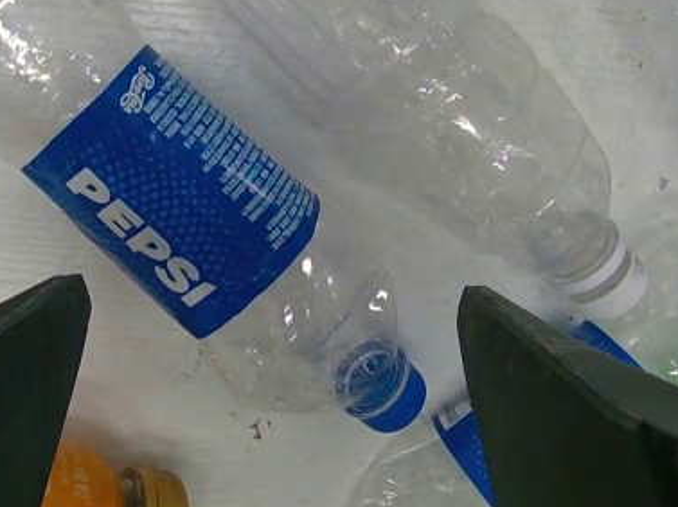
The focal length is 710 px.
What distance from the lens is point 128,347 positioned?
26.6cm

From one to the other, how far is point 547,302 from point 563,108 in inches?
3.52

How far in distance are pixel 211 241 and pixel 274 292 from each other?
2.7 centimetres

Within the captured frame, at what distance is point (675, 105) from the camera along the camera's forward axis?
0.300 m

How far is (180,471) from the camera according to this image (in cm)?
28.6

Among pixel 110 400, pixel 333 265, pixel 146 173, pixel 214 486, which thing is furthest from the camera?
pixel 214 486

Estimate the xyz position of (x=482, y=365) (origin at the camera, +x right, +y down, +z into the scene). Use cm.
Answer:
(2.7, 2.1, 13.9)

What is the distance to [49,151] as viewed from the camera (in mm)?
193

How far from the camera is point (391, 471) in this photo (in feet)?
1.020

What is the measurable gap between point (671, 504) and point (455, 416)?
232 millimetres

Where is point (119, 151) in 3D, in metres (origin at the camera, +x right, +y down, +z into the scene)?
(-0.061, -0.028, 0.191)

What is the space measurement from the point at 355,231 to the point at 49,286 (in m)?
0.157

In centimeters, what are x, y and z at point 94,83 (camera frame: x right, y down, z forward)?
(-6.6, -4.6, 18.6)

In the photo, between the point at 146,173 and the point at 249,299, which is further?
the point at 249,299

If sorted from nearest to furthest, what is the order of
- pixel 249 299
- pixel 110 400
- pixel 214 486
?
pixel 249 299 → pixel 110 400 → pixel 214 486

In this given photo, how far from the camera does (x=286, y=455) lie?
296 mm

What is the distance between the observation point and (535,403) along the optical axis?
0.110m

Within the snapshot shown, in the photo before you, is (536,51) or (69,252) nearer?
(69,252)

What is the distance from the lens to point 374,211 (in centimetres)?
27.7

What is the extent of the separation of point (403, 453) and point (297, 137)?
14.4 cm

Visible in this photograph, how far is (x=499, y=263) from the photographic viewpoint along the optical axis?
0.986 ft

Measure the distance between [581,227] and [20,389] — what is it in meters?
0.197

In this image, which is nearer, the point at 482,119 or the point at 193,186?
the point at 193,186
